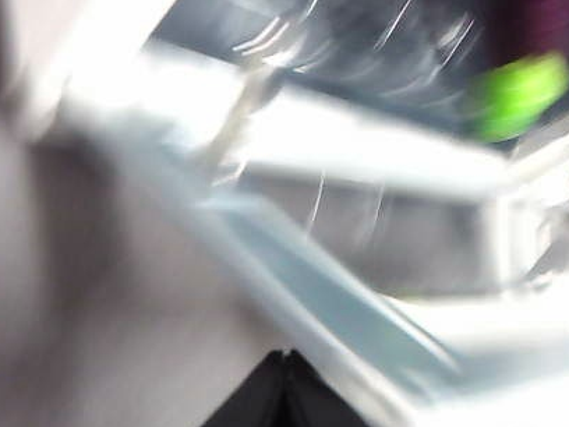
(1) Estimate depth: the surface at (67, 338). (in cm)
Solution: 22.9 centimetres.
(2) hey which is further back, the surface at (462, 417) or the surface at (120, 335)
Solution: The surface at (120, 335).
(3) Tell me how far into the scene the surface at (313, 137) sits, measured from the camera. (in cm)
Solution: 28.2 centimetres.
